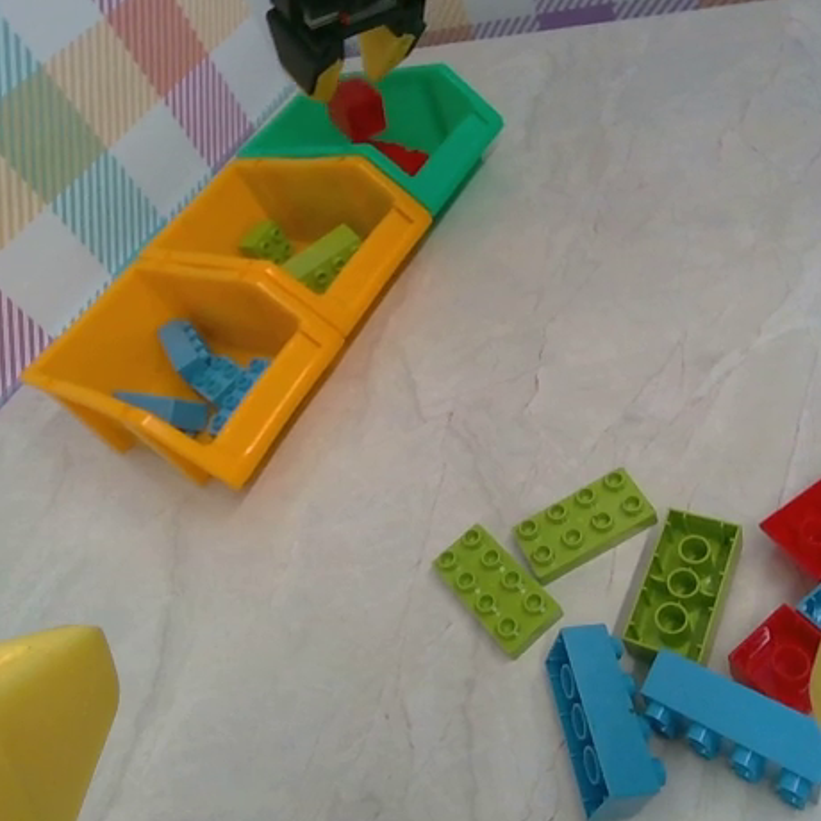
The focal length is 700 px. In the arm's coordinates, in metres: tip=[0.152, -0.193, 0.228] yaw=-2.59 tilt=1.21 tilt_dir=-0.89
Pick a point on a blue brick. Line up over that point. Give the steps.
Blue brick: at (695, 704)
Going straight down, the gripper lands: below the image
Gap right in the image ≈ 0.025 m
Gap up in the image ≈ 0.050 m
Image right, in the arm's axes = (cos(yaw), sin(yaw)) = (cos(-2.59), sin(-2.59)) = (-0.852, -0.524)
Image up, in the arm's axes = (-sin(yaw), cos(yaw)) = (0.524, -0.852)
Move = gap right * image right + gap up * image up = 0.025 * (-0.852, -0.524) + 0.050 * (0.524, -0.852) = (0.005, -0.056) m
Goal = tip + move = (0.152, -0.193) + (0.005, -0.056) = (0.157, -0.249) m
Length of the move = sqrt(0.005^2 + (-0.056)^2) = 0.056 m
Lined up before moving (within 0.02 m)? 0.056 >= 0.02, so no
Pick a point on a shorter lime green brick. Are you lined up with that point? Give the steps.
Shorter lime green brick: at (477, 570)
Going straight down, the gripper lands: below the image
Gap right in the image ≈ -0.062 m
Gap up in the image ≈ 0.131 m
Image right, in the arm's axes = (cos(yaw), sin(yaw)) = (cos(-2.59), sin(-2.59)) = (-0.852, -0.524)
Image up, in the arm's axes = (-sin(yaw), cos(yaw)) = (0.524, -0.852)
Move = gap right * image right + gap up * image up = -0.062 * (-0.852, -0.524) + 0.131 * (0.524, -0.852) = (0.121, -0.079) m
Goal = tip + move = (0.152, -0.193) + (0.121, -0.079) = (0.273, -0.272) m
Length of the move = sqrt(0.121^2 + (-0.079)^2) = 0.145 m
Lined up (within 0.02 m)? 0.145 >= 0.02, so no
